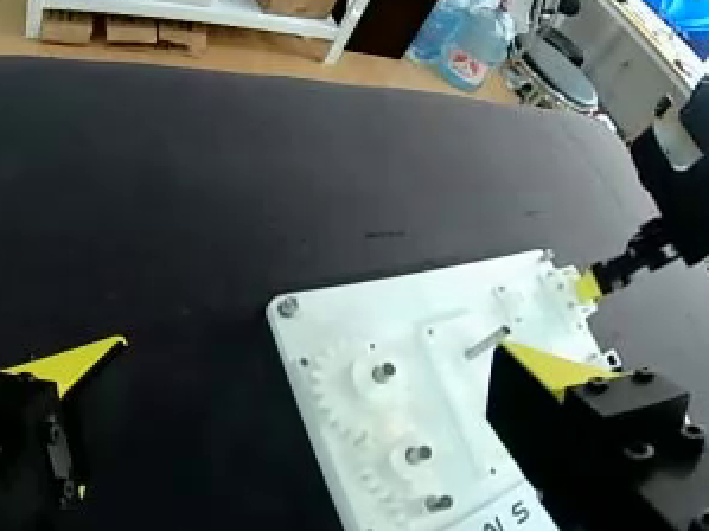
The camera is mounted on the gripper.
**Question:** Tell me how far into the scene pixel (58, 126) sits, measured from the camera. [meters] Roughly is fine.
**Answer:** Estimated at 0.29 m.

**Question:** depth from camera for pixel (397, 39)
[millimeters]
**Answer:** Roughly 1831 mm from the viewpoint.

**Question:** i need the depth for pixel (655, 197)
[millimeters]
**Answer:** I'd estimate 329 mm.

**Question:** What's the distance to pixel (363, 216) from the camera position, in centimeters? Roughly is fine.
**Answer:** Maybe 40 cm.

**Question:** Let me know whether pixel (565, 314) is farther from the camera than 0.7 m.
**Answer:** no

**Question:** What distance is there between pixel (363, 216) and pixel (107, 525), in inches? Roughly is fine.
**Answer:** Just about 11 in.

